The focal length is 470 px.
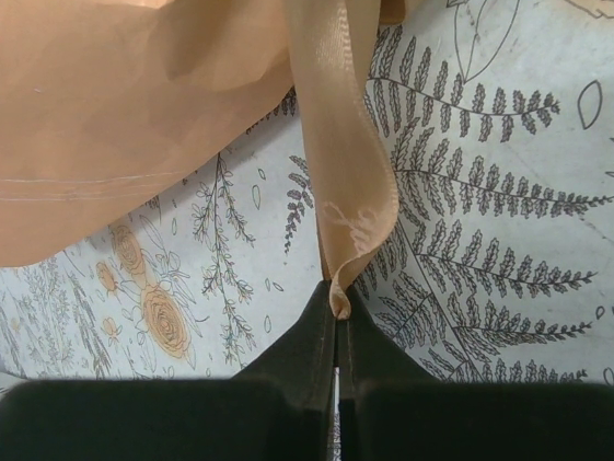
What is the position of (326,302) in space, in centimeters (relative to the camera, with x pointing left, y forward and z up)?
(-0.5, 12.2, -1.9)

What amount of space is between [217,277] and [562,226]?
0.454 ft

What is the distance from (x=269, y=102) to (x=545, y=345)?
98 mm

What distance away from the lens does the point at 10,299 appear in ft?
1.387

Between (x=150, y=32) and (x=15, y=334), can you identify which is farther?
(x=15, y=334)

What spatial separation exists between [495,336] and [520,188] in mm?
41

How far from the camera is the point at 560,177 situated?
0.099 meters

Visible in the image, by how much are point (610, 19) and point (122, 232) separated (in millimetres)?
225

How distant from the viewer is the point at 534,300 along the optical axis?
110mm

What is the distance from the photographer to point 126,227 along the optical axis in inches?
9.50

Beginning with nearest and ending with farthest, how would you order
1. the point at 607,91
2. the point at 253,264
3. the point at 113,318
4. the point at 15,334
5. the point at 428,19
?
the point at 607,91, the point at 428,19, the point at 253,264, the point at 113,318, the point at 15,334

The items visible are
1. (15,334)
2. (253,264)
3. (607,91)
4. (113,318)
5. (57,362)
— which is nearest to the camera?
(607,91)

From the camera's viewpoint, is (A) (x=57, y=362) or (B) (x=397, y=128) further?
(A) (x=57, y=362)

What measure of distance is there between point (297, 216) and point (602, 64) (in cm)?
9.8

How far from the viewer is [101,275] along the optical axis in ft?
0.916

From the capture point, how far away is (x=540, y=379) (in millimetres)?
115

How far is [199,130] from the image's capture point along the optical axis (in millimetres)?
138

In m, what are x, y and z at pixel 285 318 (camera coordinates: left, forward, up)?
(0.008, 0.178, -0.033)

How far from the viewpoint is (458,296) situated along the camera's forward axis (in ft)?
0.408

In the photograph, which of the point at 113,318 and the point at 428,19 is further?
the point at 113,318

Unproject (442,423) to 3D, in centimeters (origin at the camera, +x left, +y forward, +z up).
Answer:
(-0.9, 3.1, -1.3)

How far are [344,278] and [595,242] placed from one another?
0.203 ft

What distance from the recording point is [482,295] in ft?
0.392
